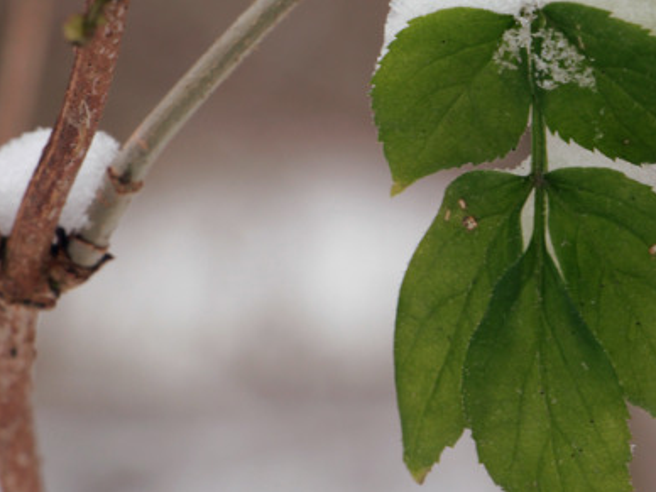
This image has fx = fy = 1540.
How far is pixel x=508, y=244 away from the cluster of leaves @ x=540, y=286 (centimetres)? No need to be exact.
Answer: 1 centimeter
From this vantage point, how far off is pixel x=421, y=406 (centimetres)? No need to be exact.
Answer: 24 centimeters
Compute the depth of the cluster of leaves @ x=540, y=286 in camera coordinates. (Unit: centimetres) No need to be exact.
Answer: 23 centimeters
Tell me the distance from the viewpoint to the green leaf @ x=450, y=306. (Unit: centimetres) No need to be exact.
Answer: 24 centimeters
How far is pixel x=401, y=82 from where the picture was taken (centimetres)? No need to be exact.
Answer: 23 centimeters
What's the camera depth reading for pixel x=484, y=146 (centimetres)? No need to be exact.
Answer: 24 centimeters
